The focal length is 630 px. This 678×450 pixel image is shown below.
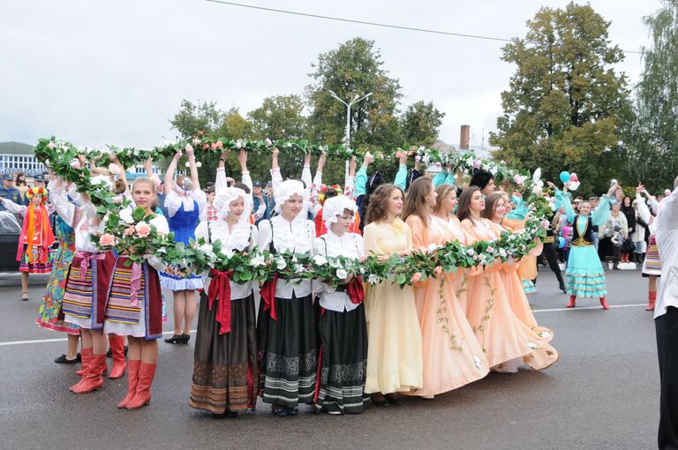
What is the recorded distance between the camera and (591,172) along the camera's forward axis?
34.6 m

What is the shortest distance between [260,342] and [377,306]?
1.12 metres

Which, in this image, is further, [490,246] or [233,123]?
[233,123]

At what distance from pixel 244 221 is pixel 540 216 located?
3.77 meters

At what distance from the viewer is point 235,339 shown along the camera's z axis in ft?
16.8

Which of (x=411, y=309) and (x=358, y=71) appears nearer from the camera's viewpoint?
(x=411, y=309)

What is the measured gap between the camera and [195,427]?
16.4 feet

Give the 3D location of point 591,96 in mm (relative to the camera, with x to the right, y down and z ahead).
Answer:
(14088, -7155, 34844)

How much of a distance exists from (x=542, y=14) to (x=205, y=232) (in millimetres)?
34261

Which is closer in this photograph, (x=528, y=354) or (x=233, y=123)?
(x=528, y=354)

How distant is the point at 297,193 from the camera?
5.47 m

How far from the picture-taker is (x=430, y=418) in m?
5.27

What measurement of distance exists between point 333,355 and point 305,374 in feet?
0.95

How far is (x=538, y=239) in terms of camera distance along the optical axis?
724cm

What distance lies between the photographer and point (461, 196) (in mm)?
7109

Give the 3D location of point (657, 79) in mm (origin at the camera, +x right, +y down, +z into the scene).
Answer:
(17981, -8205, 35344)

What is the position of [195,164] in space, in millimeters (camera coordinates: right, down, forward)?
(-1603, -676, 6988)

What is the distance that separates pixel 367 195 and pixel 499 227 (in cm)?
203

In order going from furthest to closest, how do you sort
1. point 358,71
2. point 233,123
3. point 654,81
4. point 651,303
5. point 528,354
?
point 233,123
point 358,71
point 654,81
point 651,303
point 528,354

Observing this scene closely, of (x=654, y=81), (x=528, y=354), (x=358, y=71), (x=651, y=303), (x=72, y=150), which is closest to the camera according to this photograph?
(x=72, y=150)

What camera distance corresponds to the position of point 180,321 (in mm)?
7777

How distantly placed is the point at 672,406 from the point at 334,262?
2669 millimetres

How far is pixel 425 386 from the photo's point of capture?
5.68 metres
